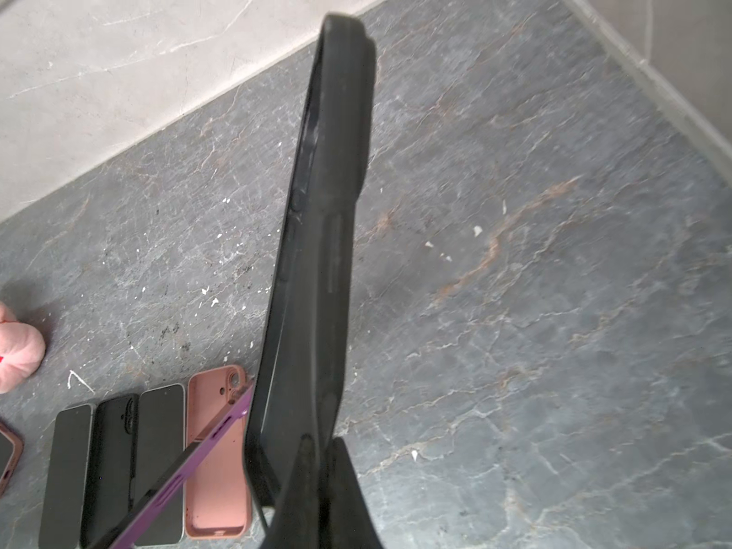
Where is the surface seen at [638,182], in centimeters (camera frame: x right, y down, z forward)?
(24.5, -7.8, 31.8)

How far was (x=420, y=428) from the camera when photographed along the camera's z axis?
0.284 m

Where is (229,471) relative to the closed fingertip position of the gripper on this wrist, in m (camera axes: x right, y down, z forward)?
(-0.128, 0.137, 0.204)

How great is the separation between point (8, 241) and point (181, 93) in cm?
45.1

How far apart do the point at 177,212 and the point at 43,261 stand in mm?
292

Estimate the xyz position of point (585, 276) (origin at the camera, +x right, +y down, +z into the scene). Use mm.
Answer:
(190, 2, 300)

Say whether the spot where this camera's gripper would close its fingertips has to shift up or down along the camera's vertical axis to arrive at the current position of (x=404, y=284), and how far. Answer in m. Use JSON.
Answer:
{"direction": "up", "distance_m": 0.041}

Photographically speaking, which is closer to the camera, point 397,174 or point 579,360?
point 579,360

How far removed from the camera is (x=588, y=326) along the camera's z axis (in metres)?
0.287

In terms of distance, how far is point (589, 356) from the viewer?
28.0 centimetres

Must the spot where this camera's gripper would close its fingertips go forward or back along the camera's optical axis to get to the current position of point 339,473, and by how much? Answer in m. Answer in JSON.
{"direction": "back", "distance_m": 0.019}

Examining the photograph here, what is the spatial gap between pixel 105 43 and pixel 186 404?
1.635 feet

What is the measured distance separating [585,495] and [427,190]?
0.280 meters

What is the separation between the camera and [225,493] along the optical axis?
0.292m

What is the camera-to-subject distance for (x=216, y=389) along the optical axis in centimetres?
32.9

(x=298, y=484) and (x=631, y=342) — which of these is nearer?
(x=298, y=484)

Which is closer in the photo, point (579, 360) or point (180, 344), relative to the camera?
point (579, 360)

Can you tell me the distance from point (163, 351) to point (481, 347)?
371 millimetres

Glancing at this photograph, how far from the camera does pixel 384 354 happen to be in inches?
12.21

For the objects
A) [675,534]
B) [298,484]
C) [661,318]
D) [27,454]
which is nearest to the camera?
[298,484]

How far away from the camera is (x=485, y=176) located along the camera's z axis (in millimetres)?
350

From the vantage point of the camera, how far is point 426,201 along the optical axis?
35.5 cm

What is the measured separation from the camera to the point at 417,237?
34.3cm

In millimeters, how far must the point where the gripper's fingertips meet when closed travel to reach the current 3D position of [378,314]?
231

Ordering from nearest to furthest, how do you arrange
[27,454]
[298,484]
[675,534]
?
[298,484] < [675,534] < [27,454]

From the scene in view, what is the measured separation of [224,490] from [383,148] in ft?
1.311

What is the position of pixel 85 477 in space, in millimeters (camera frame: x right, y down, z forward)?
(-333, 226, 322)
